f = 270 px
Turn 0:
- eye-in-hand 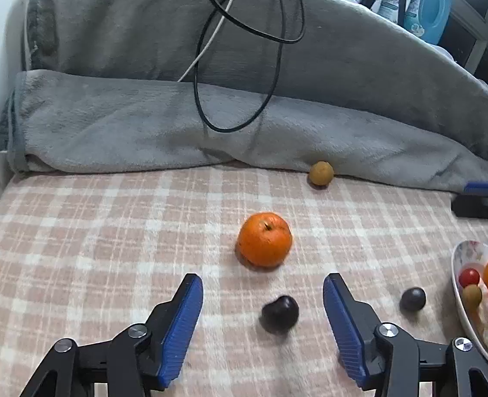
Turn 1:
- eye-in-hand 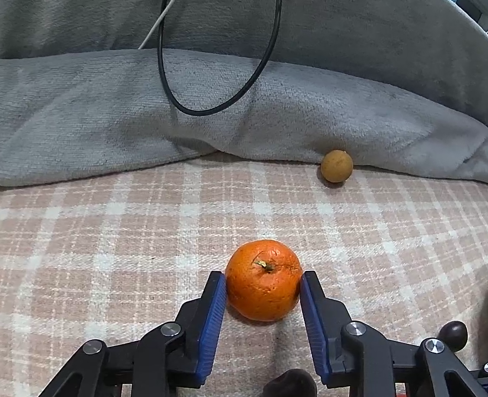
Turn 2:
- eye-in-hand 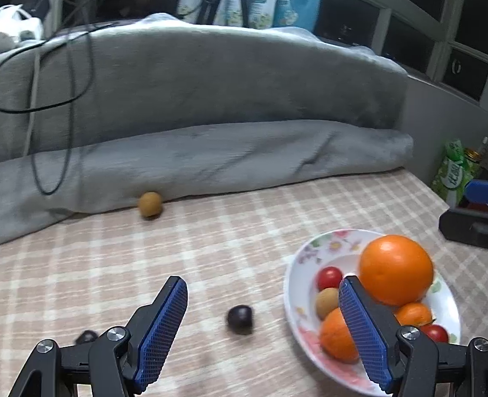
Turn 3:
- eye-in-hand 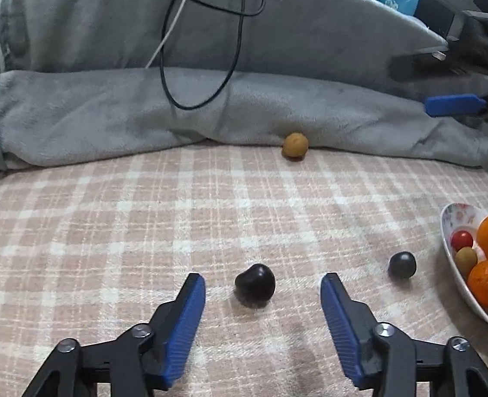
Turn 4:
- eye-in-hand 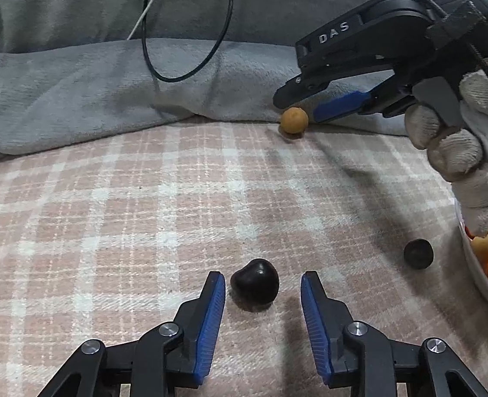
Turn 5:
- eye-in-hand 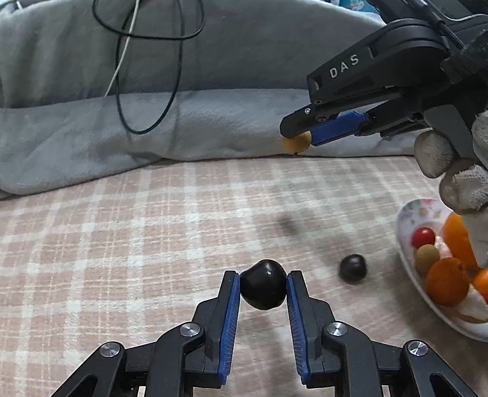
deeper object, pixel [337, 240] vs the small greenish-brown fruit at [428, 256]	pixel [337, 240]
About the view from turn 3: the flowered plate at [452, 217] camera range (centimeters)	22.0
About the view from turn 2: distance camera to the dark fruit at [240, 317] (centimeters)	19.4
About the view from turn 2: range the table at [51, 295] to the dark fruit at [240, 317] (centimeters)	18.0
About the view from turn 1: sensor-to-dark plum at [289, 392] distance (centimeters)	9.2
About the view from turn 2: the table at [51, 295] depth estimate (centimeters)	19.1
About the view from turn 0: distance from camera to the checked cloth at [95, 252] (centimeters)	17.7
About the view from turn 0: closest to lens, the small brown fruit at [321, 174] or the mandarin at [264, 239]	mandarin
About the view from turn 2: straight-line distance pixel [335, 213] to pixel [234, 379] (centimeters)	24.5
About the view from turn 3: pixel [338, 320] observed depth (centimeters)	8.5
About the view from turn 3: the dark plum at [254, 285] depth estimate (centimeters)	15.3
